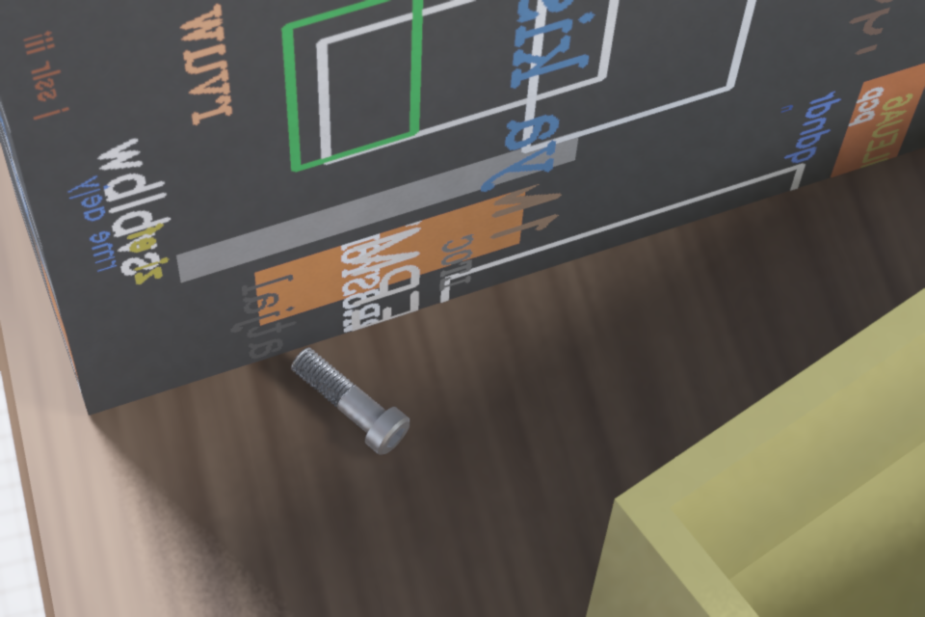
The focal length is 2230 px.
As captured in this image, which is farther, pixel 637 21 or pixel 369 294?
pixel 369 294

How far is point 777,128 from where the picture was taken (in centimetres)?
44.5

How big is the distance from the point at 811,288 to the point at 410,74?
12.3cm

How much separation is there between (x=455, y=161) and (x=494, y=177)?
0.013m

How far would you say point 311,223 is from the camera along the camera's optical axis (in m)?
0.409

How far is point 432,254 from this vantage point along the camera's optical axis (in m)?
0.437

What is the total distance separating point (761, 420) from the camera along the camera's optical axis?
365mm

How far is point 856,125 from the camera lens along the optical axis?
1.500 ft

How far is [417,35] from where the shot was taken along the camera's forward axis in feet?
1.206

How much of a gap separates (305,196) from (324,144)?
0.63 inches

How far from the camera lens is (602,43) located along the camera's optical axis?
392mm

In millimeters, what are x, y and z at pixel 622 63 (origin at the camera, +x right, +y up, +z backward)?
(29, 44, -400)

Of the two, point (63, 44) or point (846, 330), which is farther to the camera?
point (846, 330)

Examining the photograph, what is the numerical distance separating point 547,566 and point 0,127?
133 mm

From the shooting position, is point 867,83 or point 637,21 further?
point 867,83

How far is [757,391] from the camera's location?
1.480 feet

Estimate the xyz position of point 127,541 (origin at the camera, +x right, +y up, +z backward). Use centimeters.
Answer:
(-6.5, -4.5, -43.2)
